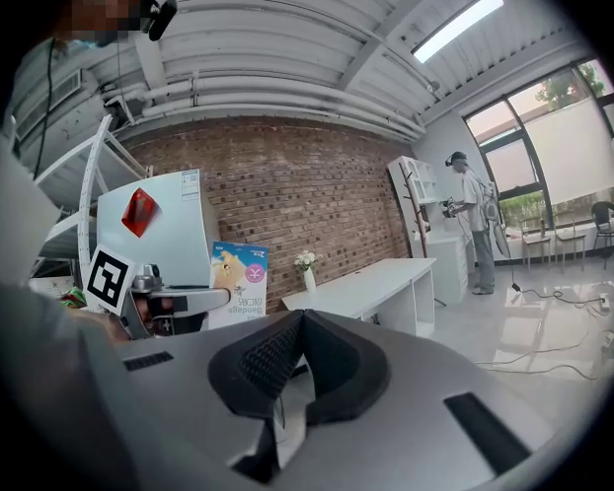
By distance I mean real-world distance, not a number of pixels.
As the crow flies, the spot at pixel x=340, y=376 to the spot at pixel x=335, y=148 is 1885 mm.
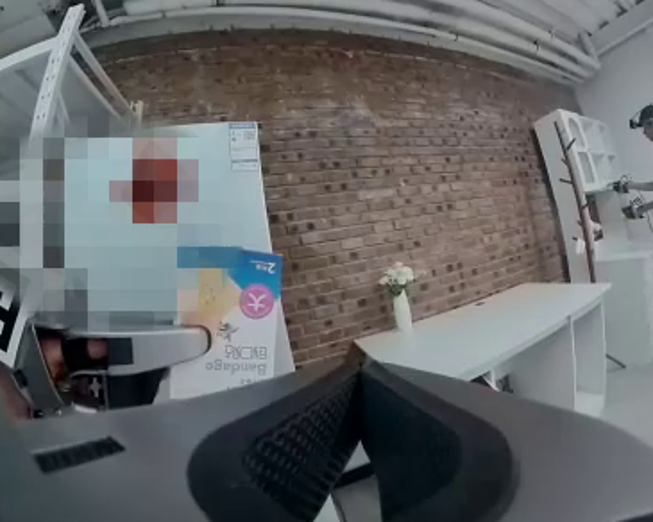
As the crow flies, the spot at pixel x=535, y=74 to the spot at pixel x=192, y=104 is 2898 mm.
